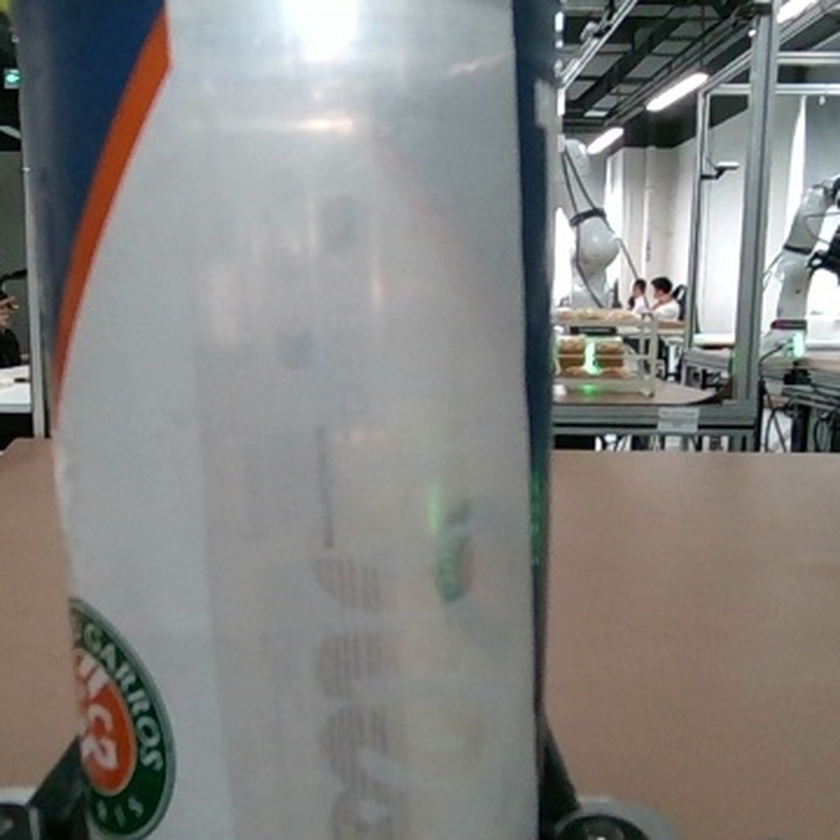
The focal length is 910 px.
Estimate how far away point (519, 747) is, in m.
0.110
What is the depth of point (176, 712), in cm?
10.1
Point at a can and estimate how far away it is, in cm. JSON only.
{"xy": [299, 451], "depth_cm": 9.5}
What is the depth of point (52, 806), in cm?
12.3
